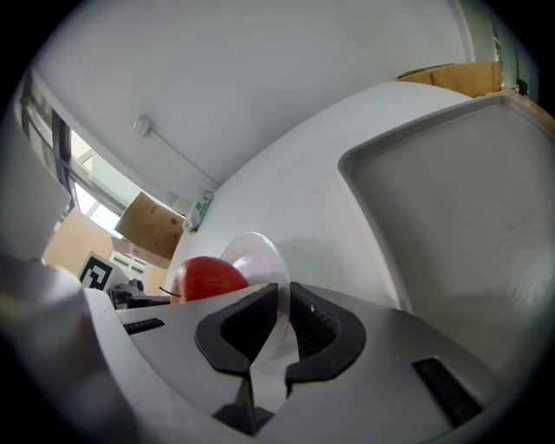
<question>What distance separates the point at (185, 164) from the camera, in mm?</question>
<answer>542 millimetres</answer>
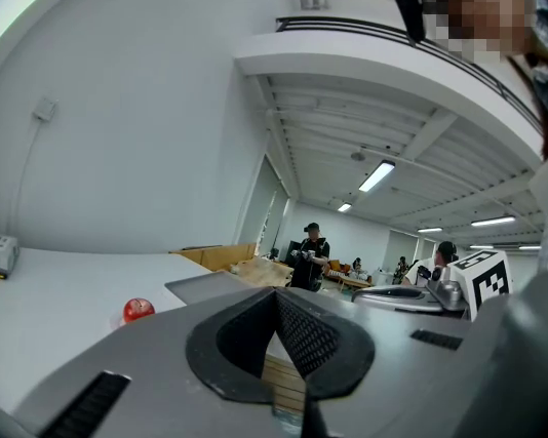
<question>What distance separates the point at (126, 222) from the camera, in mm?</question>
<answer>644 millimetres</answer>
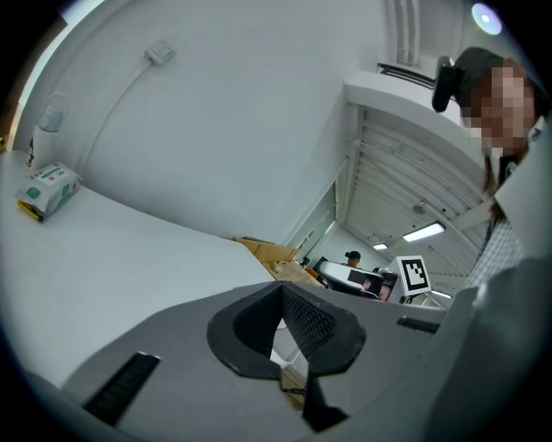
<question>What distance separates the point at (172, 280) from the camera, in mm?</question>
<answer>255 millimetres</answer>
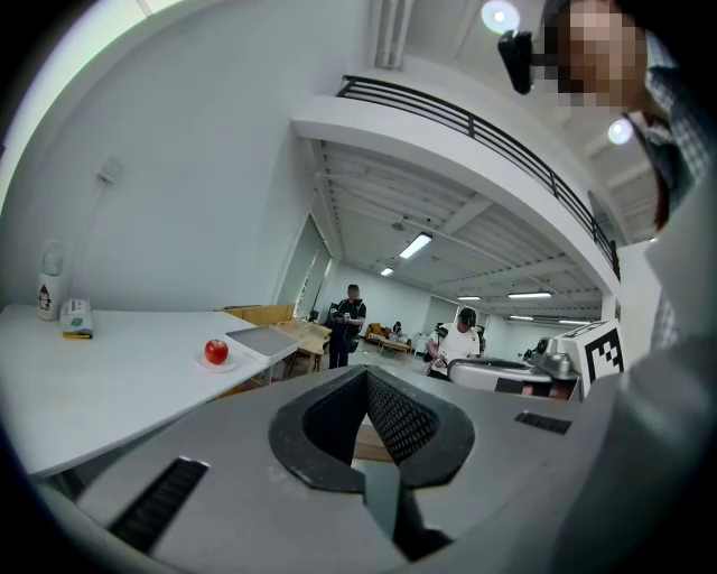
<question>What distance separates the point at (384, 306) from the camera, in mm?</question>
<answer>5045 millimetres</answer>
